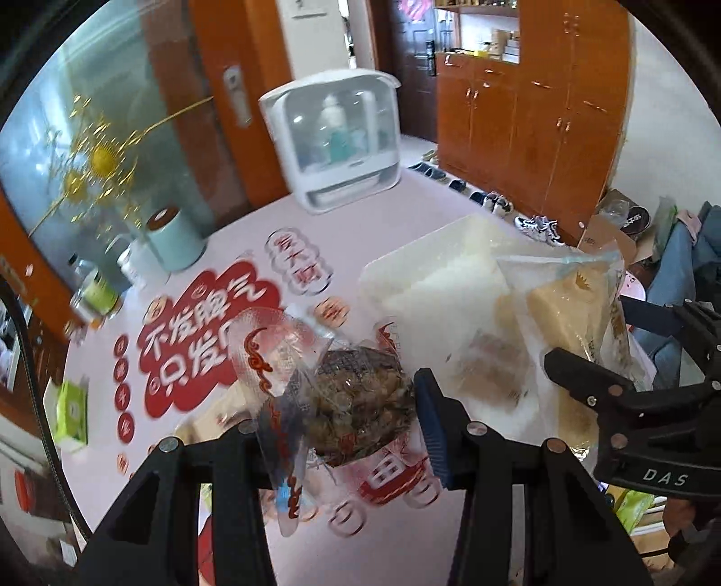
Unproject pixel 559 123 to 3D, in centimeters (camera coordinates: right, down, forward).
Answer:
(111.2, -100.6, 97.4)

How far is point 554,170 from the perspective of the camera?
1190 millimetres

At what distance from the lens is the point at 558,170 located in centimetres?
116.7

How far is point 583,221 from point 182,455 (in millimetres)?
1875

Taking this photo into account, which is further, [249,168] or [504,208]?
[504,208]

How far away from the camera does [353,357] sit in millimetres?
104

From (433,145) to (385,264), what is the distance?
268.1 centimetres

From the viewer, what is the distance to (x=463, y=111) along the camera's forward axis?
1487 millimetres

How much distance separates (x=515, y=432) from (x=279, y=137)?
0.593 m

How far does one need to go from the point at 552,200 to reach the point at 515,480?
6.067 ft

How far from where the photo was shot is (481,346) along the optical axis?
296 mm

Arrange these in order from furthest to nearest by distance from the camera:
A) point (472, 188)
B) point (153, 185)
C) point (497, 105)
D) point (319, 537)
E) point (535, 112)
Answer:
point (472, 188), point (497, 105), point (535, 112), point (153, 185), point (319, 537)

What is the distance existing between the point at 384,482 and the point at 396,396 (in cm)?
22.8

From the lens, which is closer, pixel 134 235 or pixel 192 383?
pixel 192 383

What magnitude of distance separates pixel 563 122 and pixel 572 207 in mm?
517

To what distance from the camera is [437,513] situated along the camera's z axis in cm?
22.9

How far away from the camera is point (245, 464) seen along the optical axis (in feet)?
0.206

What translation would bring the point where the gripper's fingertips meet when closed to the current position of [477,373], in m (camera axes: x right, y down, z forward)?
(0.132, 0.040, 0.149)

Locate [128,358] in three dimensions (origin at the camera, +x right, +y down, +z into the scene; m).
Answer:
(-0.456, 0.104, 0.400)

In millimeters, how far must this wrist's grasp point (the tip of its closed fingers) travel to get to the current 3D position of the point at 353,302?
290

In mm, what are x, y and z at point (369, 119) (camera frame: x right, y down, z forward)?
(21, -363, 453)

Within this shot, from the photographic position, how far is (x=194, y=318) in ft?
1.440

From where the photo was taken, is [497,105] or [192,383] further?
[497,105]

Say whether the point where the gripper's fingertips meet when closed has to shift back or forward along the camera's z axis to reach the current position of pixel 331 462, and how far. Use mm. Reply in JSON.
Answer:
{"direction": "back", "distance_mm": 40}

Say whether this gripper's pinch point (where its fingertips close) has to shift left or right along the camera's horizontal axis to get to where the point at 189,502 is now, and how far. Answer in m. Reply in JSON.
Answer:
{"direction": "left", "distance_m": 0.048}

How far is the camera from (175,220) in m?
0.461

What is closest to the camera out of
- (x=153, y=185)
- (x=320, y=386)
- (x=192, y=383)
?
(x=320, y=386)
